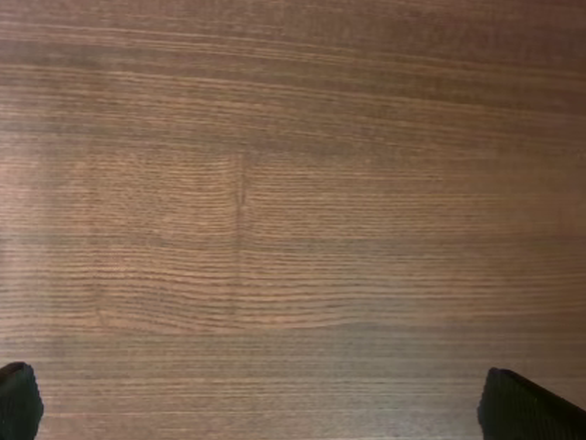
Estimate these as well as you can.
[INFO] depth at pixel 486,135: 30.1 centimeters.
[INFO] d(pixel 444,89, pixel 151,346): 23.6 centimeters.
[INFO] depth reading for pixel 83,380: 23.4 centimeters.
